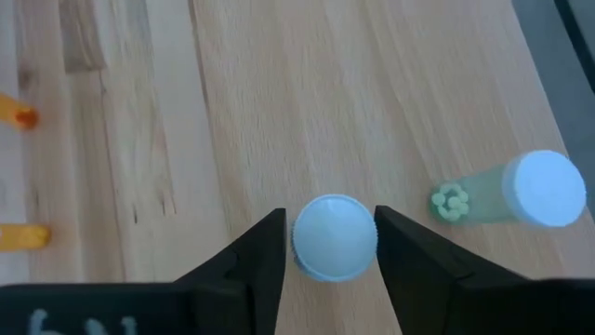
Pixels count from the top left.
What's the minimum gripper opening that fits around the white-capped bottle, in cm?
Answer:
approximately 2.6 cm
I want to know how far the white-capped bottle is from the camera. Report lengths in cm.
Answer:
approximately 8.9 cm
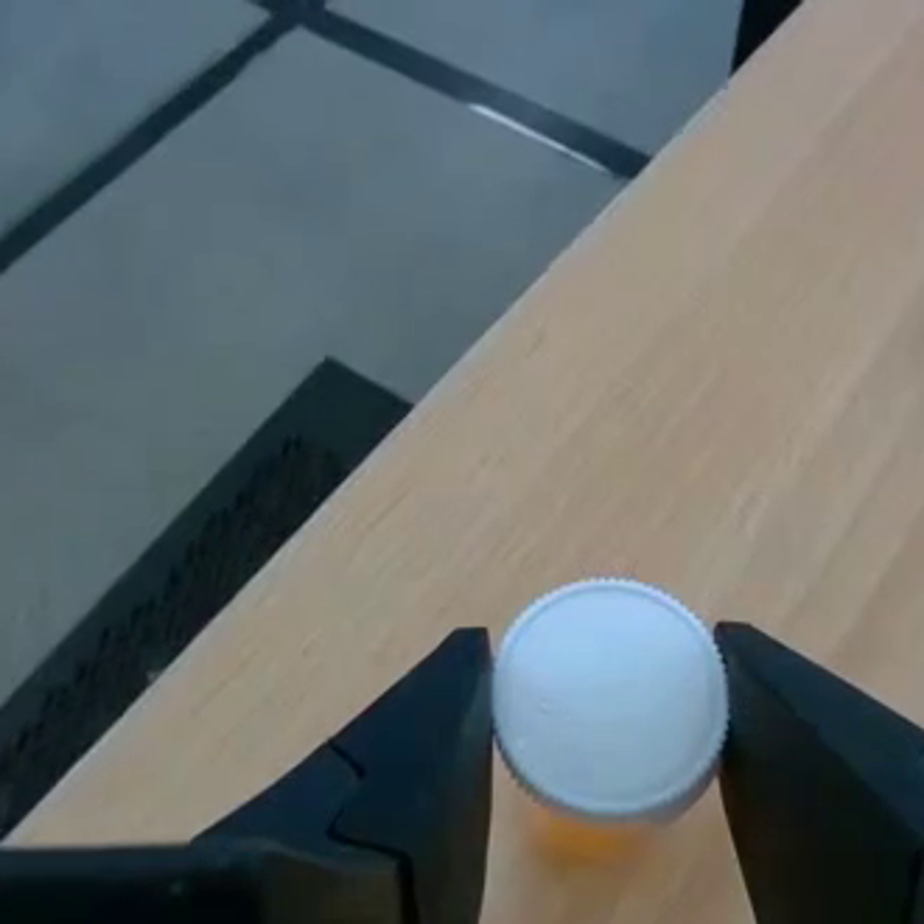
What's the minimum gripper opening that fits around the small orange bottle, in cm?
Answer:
approximately 2.6 cm
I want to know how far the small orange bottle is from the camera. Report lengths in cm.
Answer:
approximately 9.7 cm
